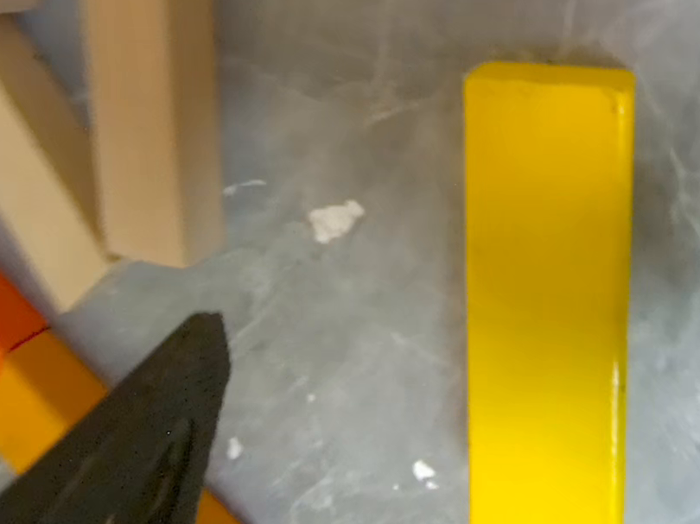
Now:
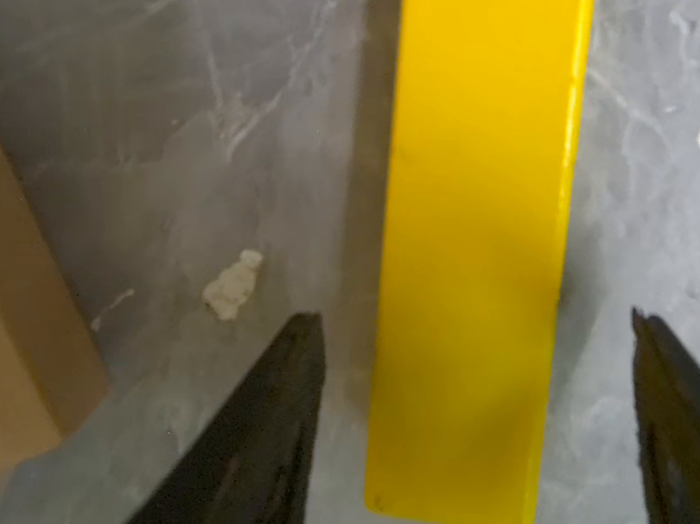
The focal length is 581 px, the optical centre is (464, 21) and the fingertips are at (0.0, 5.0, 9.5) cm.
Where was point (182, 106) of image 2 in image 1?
[348, 70]
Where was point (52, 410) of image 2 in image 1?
[184, 238]
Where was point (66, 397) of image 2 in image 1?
[195, 234]
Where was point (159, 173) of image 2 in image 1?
[312, 109]
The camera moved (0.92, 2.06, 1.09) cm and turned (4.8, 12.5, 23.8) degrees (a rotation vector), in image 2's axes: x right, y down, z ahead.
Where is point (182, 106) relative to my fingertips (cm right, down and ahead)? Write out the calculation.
Match in image 1: (348, 70)
Lens distortion: small
With the camera's turn undone = (348, 70) rotated by (-4.8, -12.5, -23.8) degrees = (253, 197)
Parallax in y = 197 - 106 = 91 px
Pixels from centre = 197 - 21 = 176 px
Depth = (focal length · move down - pixels from centre · move ahead) / parallax = (581 · 2.06 - 176 · 1.09) / 91 = (1196.86 - 191.84) / 91 = 1005.02 / 91 = 11.0 cm
Right of the camera = (x - centre x) · depth / focal length = (182 - 464) · 11.0 / 581 = -5.3 cm
Down from the camera = (y - centre y) · depth / focal length = (106 - 21) · 11.0 / 581 = 1.6 cm
From the fingertips = (right, down, depth) - fingertips = (-5.3, 1.6, 11.0) - (0.0, 5.0, 9.5) = (-5.3, -3.4, 1.5) cm
Is that point where the fingertips would close? no
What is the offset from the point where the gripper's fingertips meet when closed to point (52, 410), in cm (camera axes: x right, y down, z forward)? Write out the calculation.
Match in image 1: (184, 238)
Lens distortion: small
With the camera's turn undone = (184, 238) rotated by (-4.8, -12.5, -23.8) degrees = (143, 468)
Parallax in x = 143 - 52 = 91 px
Pixels from centre = 143 - 464 = -321 px
Depth = (focal length · move right - pixels from centre · move ahead) / parallax = (581 · 0.92 - (-321) · 1.09) / 91 = (534.52 - (-349.89)) / 91 = 884.41 / 91 = 9.7 cm
Right of the camera ≈ -6.9 cm
Down from the camera ≈ 6.1 cm
From the fingertips = (right, down, depth) - fingertips = (-6.9, 6.1, 9.7) - (0.0, 5.0, 9.5) = (-6.9, 1.1, 0.2) cm
Is that point where the fingertips would close? no
